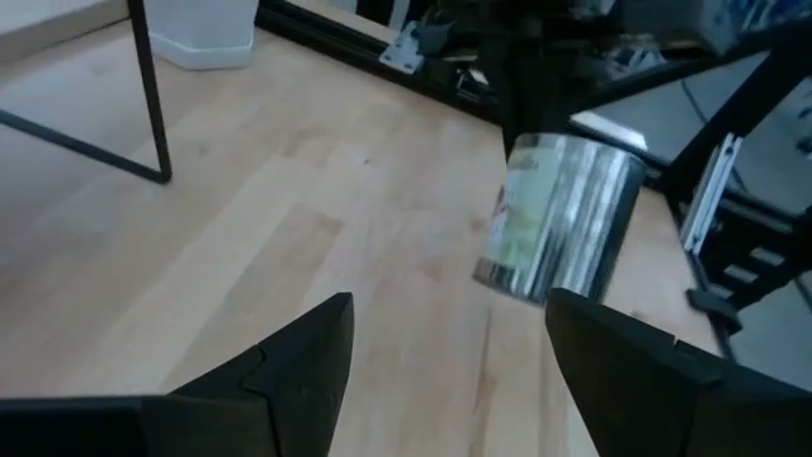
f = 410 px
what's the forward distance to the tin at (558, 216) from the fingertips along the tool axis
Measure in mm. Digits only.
106
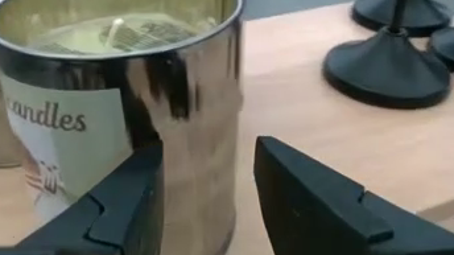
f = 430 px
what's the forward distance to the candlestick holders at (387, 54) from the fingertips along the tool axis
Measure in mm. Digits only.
137
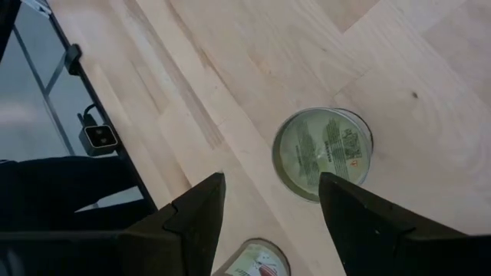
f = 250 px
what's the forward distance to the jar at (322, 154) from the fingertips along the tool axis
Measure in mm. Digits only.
96
